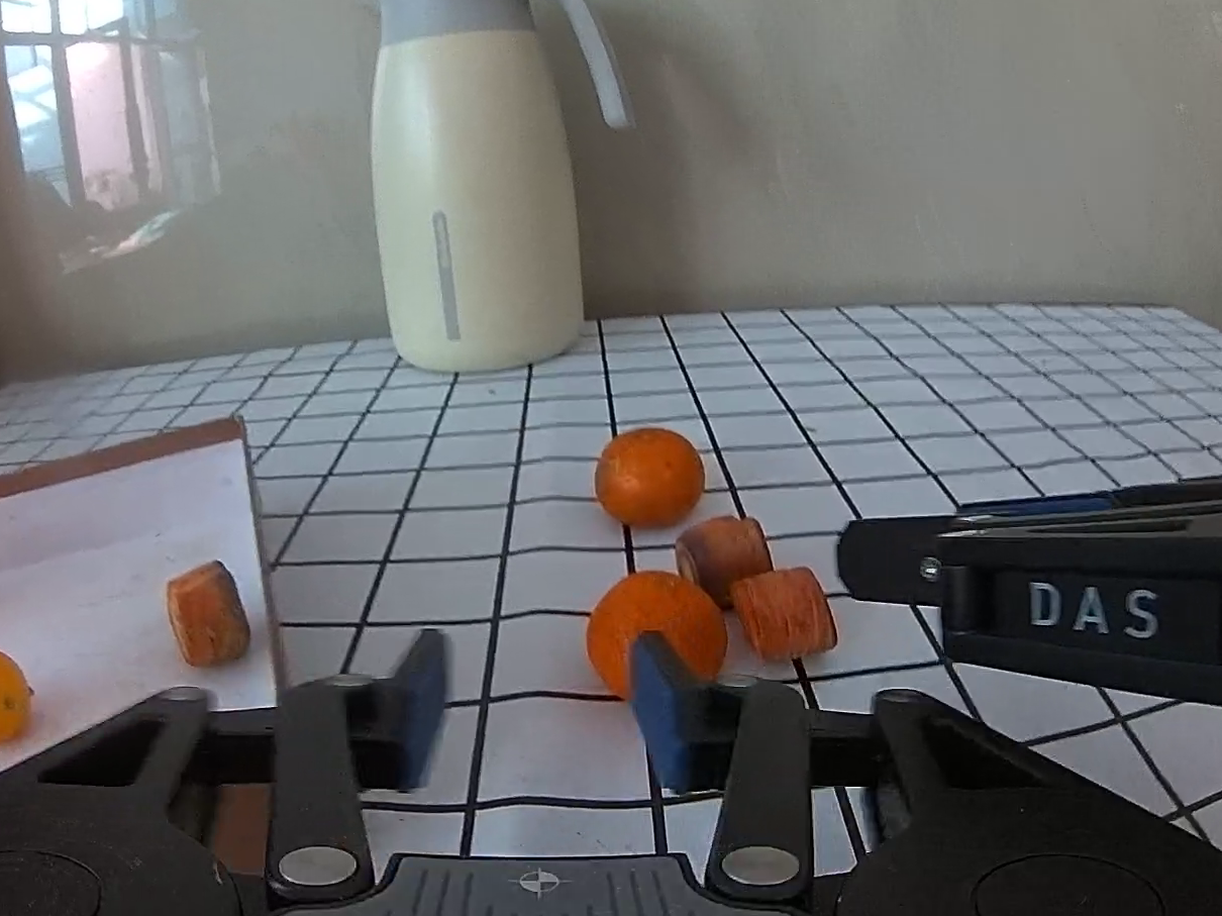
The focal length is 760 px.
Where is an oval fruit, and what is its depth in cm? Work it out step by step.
Position in the image: (649, 600)
Opposite edges: (587, 645), (722, 614)
Apparent size = √((722 - 587)² + (645 - 614)²) = 139 px
Real size ≈ 3.9 cm
Distance from the camera = focal length × real size / apparent size = 760 × 3.9 / 139 = 21.3 cm
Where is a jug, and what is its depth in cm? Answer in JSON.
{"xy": [470, 148], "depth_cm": 41.9}
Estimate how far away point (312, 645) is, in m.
0.243
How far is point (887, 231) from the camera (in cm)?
55.1
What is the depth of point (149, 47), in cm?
51.0
